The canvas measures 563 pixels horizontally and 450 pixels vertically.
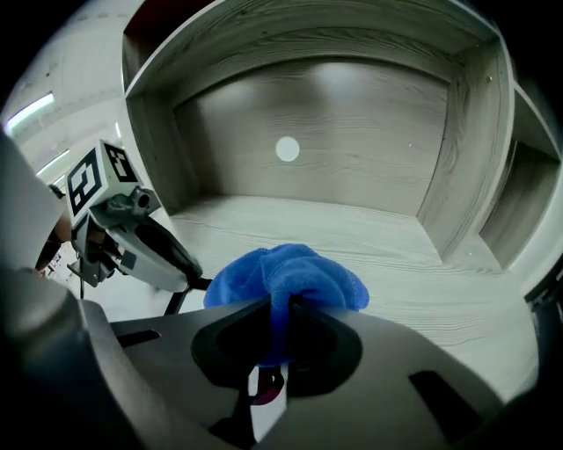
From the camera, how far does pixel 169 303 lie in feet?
0.39

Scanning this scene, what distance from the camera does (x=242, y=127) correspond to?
0.24m

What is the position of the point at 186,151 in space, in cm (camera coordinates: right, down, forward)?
(-28.0, -22.7, 31.5)

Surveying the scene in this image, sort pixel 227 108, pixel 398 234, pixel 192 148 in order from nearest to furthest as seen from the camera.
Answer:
pixel 398 234
pixel 227 108
pixel 192 148

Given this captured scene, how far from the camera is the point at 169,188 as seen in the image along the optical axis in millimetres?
296

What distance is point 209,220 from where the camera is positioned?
10.67 inches

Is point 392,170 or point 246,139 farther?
point 246,139

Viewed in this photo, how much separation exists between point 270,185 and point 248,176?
6.1cm

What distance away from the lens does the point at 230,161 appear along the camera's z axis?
30.0 centimetres

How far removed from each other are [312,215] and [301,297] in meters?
0.18

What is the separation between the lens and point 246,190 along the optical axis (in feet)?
1.11

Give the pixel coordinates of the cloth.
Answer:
[286, 274]

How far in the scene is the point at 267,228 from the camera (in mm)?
231

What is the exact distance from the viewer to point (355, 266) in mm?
154

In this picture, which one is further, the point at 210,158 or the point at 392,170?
the point at 210,158

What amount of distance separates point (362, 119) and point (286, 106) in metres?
0.14

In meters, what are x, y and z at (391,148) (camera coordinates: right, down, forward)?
(0.195, -0.140, 0.172)

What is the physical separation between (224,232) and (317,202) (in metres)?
0.20
